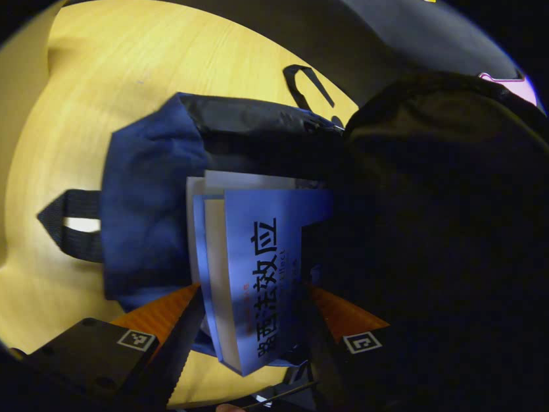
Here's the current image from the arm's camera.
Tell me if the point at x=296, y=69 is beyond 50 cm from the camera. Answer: no
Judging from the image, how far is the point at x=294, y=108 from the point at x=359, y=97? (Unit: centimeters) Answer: It's about 39.8 cm.
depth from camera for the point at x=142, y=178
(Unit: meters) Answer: That's 0.141 m.
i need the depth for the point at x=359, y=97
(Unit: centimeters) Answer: Estimated at 46.6 cm.
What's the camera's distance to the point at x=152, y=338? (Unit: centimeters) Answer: Depth: 6.1 cm.
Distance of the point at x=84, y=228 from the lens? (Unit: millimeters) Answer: Approximately 117 mm.
